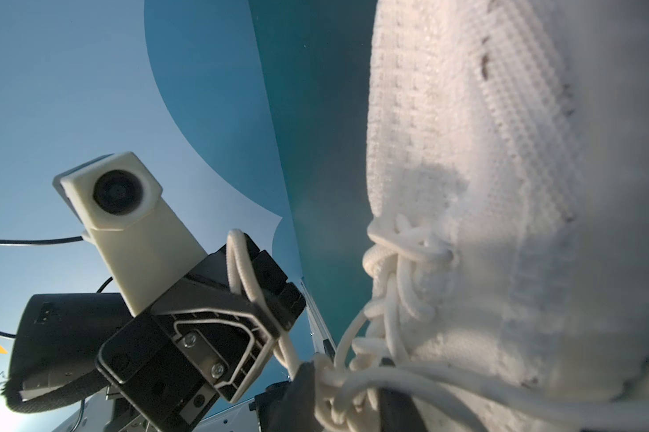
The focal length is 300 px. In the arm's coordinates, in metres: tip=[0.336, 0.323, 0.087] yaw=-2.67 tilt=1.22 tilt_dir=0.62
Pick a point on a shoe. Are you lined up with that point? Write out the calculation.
Shoe: at (537, 173)
Spot straight below the gripper: (338, 375)
Error right in the image ~ 0.008 m
Error up in the image ~ 0.064 m
Image right, in the arm's axes = (cos(yaw), sin(yaw)) = (cos(-2.67), sin(-2.67)) = (-0.891, -0.454)
Image up, in the arm's axes = (-sin(yaw), cos(yaw)) = (0.454, -0.891)
Move = error right * image right + error up * image up = 0.008 * (-0.891, -0.454) + 0.064 * (0.454, -0.891) = (0.022, -0.061) m
Target = tip + move = (0.336, 0.323) + (0.022, -0.061) = (0.358, 0.262) m
Length of the move = sqrt(0.022**2 + (-0.061)**2) = 0.065 m
Lined up (within 0.02 m)? 0.065 >= 0.02, so no
